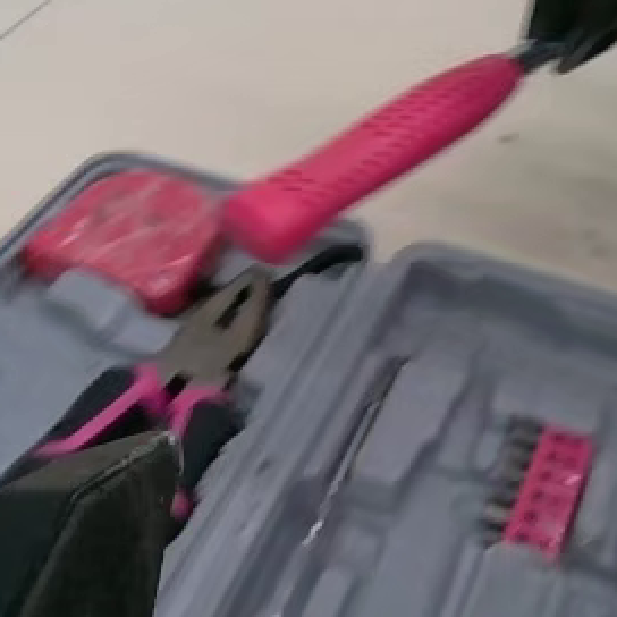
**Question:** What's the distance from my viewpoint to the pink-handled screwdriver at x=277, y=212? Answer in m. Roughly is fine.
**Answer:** The pink-handled screwdriver at x=277, y=212 sits about 0.23 m away.

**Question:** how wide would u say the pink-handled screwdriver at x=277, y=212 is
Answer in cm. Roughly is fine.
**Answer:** I'd estimate 2 cm.

